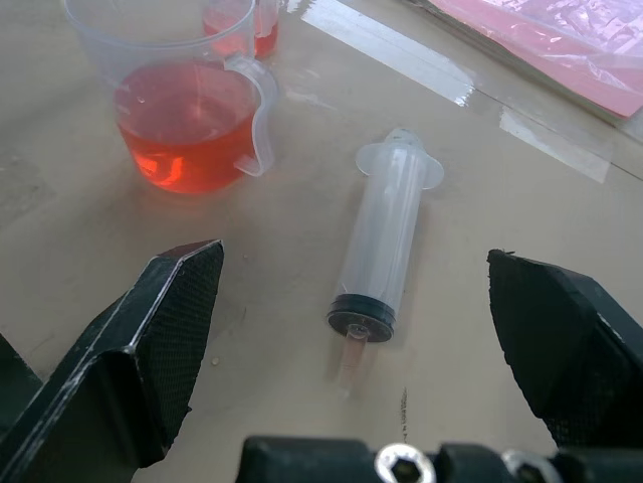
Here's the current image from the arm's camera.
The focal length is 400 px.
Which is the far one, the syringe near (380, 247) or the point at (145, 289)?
The farther one is the syringe near (380, 247).

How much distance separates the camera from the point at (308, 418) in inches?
Around 7.2 inches.

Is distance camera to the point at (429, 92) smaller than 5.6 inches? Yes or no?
No.

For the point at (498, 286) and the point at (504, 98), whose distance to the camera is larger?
The point at (504, 98) is the more distant one.

